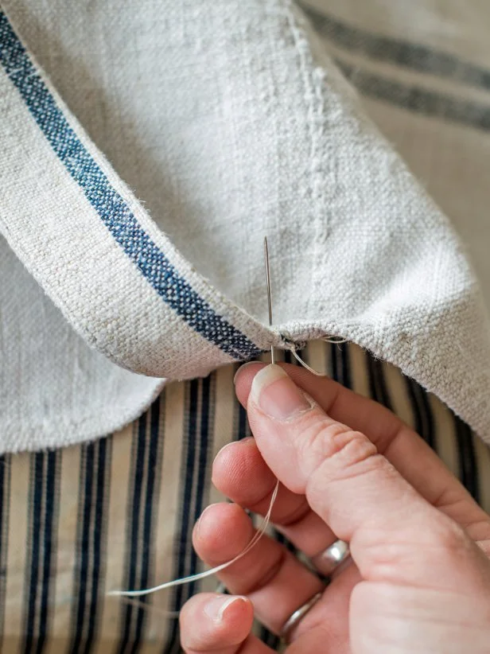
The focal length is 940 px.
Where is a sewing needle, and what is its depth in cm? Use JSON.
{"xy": [269, 295], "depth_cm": 22.6}
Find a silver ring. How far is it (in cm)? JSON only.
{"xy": [297, 617], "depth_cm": 25.1}
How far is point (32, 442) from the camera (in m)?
0.242
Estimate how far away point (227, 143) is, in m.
0.236
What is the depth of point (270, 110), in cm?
23.5
